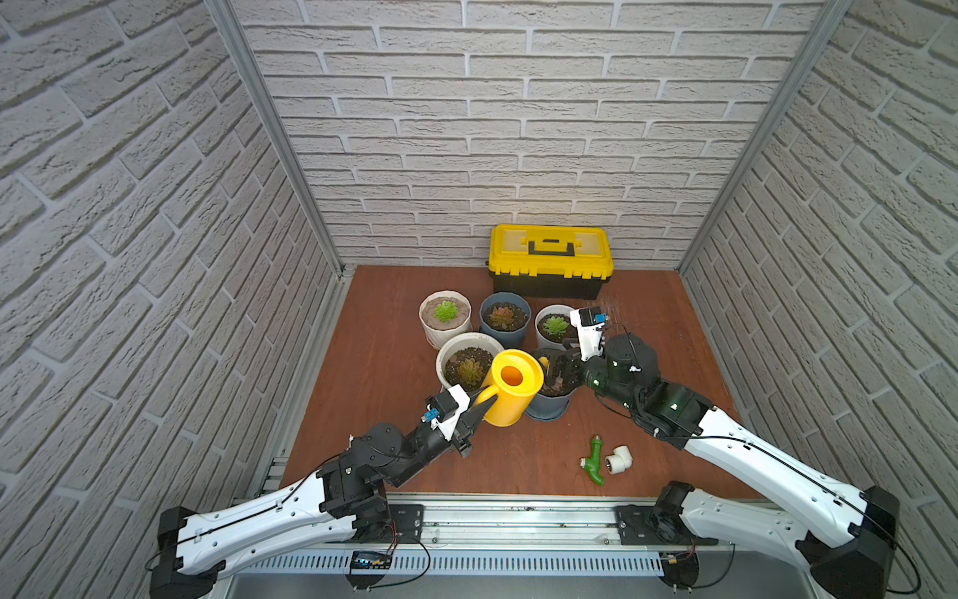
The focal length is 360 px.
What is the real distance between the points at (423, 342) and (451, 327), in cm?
12.9
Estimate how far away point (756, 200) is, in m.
0.934
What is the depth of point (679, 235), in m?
1.157
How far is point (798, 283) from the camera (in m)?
0.795
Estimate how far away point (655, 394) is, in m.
0.565
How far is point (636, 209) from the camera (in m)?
1.095
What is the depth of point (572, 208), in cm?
109.0
